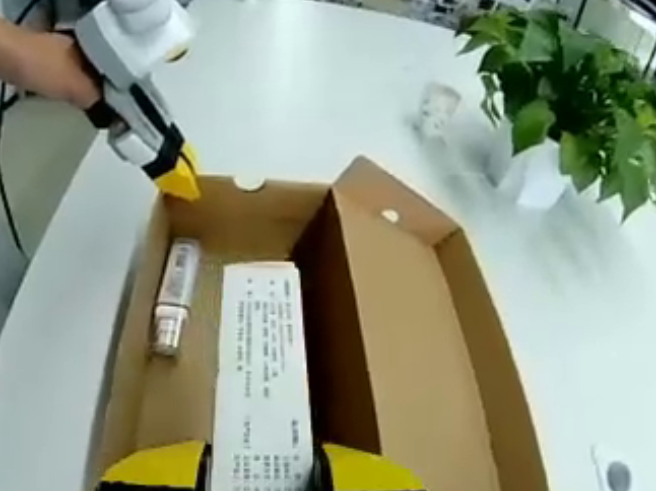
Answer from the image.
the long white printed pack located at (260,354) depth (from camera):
0.13m
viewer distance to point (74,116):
1.93m
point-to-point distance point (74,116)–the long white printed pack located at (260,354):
2.35m
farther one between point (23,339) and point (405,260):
Point (405,260)
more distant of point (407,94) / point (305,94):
Point (407,94)
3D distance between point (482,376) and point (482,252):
0.21m
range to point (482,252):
0.52m
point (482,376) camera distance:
0.36m
